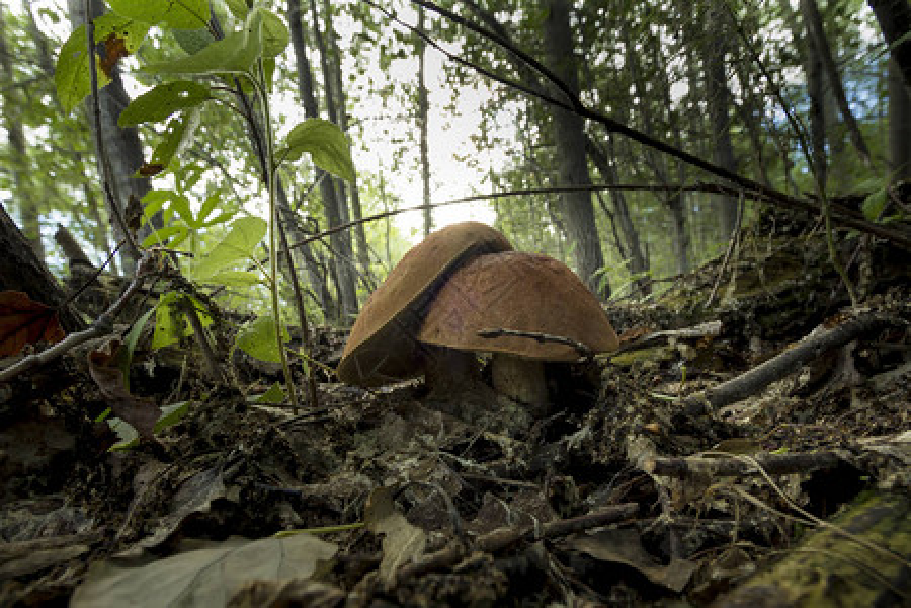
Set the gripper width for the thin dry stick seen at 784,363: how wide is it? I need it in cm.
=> 1.5 centimetres
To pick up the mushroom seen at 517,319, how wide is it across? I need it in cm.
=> 12.9 centimetres
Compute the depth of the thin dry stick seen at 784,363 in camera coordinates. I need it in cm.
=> 38.8 centimetres
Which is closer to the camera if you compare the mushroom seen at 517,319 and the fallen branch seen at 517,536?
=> the fallen branch
